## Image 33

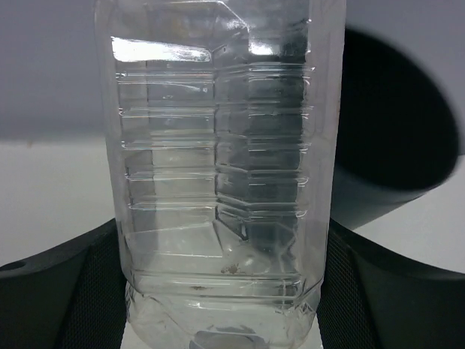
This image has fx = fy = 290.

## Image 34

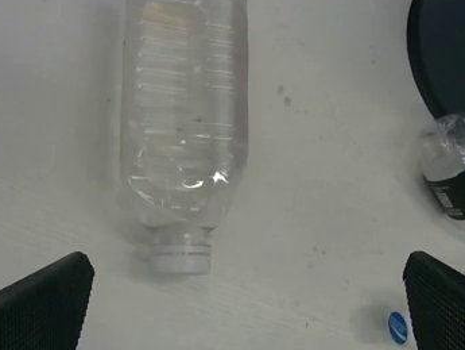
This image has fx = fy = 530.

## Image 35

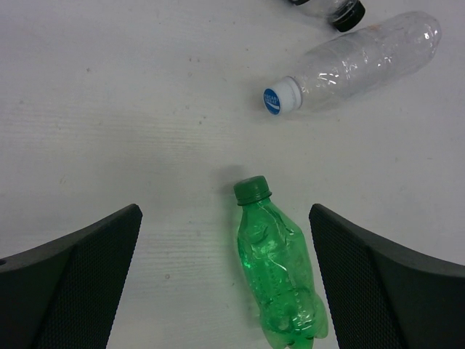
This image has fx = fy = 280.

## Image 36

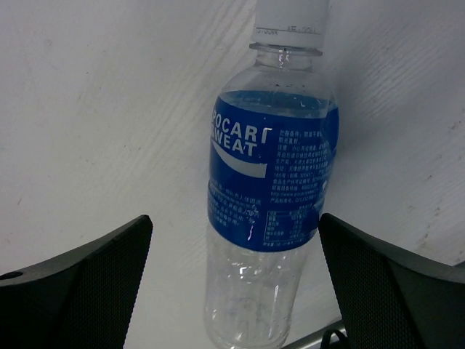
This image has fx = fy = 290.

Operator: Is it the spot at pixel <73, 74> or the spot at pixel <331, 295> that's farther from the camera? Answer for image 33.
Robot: spot at pixel <73, 74>
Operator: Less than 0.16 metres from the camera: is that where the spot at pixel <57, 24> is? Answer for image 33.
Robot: no
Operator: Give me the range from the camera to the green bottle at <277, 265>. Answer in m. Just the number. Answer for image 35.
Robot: 0.244
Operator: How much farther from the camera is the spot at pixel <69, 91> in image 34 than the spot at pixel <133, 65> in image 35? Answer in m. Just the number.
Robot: 0.149
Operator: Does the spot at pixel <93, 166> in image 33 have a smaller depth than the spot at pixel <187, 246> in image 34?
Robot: no
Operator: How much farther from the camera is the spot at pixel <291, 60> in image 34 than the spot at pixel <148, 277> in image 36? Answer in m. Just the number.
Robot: 0.186
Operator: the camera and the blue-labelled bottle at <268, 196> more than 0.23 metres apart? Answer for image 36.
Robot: no
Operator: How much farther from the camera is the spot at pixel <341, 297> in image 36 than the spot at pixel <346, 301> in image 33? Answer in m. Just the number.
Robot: 0.034
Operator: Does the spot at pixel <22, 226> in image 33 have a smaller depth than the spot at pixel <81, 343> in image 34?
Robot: no
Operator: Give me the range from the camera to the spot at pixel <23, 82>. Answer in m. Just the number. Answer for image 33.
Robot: 0.380
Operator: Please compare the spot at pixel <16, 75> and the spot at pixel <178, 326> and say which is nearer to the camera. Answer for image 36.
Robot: spot at pixel <16, 75>
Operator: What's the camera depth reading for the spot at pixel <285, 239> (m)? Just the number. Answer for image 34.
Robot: 0.408
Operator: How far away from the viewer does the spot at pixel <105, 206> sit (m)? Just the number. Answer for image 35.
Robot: 0.235
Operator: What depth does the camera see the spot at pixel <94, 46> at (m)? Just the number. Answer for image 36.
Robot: 0.172
